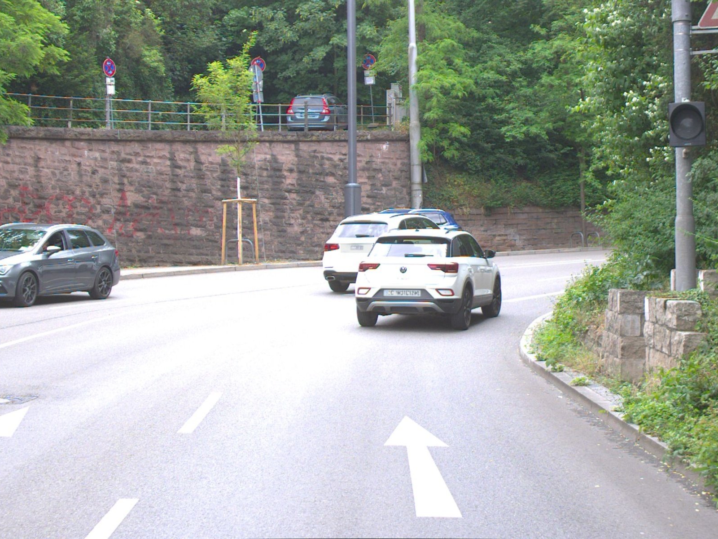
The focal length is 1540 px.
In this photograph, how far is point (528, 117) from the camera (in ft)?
164

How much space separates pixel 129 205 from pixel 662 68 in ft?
77.8

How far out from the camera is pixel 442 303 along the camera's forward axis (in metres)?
23.4

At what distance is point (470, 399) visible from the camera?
49.9 ft

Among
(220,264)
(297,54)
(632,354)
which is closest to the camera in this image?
(632,354)

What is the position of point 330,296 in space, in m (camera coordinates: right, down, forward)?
(-0.57, 0.54, 30.86)

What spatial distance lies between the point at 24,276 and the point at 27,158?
42.5 ft

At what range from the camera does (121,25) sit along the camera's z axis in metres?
54.3

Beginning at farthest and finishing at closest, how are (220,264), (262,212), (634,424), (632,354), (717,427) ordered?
(262,212), (220,264), (632,354), (634,424), (717,427)

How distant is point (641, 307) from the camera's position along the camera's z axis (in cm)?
1574

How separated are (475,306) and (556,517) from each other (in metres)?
15.3

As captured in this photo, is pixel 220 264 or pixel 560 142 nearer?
pixel 220 264

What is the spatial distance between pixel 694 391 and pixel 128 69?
141 feet

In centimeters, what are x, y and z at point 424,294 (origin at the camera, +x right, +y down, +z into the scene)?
(100, 38, 2346)

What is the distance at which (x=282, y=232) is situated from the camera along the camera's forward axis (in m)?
46.5

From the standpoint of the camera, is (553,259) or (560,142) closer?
(553,259)

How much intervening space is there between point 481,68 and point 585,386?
36425 millimetres

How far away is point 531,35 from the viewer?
182 ft

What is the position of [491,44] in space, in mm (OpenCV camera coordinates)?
(4652, -7841, 54010)

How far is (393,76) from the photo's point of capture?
64084 millimetres

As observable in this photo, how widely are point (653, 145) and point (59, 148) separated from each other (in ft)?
75.9

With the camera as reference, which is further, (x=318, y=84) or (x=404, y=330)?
(x=318, y=84)

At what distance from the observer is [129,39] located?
5451 cm
